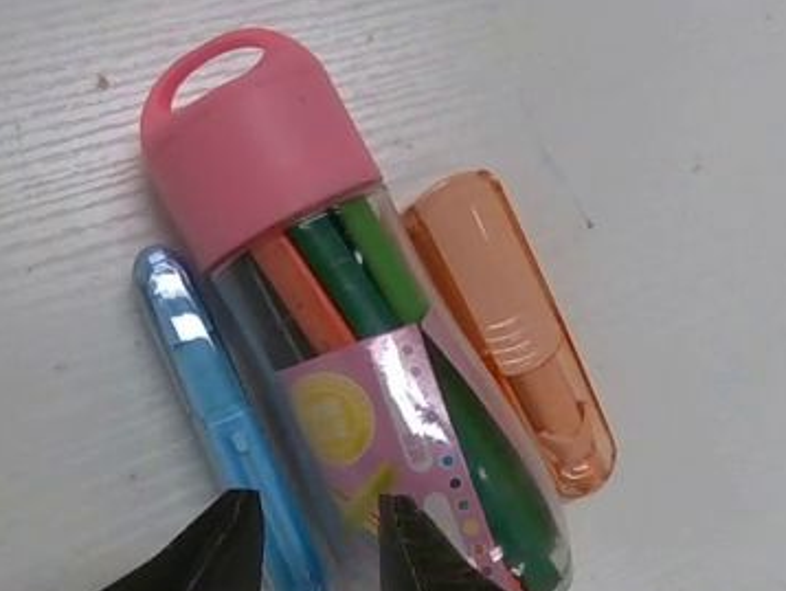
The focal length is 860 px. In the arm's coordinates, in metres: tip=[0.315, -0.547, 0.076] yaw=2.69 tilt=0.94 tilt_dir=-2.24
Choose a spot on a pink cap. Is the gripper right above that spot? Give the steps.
Pink cap: at (264, 150)
Where the gripper would land: (279, 496)
Error right in the image ≈ -0.006 m
Error up in the image ≈ 0.067 m
Image right, in the arm's axes = (cos(yaw), sin(yaw)) = (cos(2.69), sin(2.69)) = (-0.900, 0.436)
Image up, in the arm's axes = (-sin(yaw), cos(yaw)) = (-0.436, -0.900)
Move = error right × image right + error up × image up = -0.006 × (-0.900, 0.436) + 0.067 × (-0.436, -0.900) = (-0.024, -0.063) m
Target = tip + move = (0.315, -0.547) + (-0.024, -0.063) = (0.291, -0.610) m
Length of the move = √((-0.024)² + (-0.063)²) = 0.067 m
Lined up (within 0.02 m)? 0.067 ≥ 0.02, so no
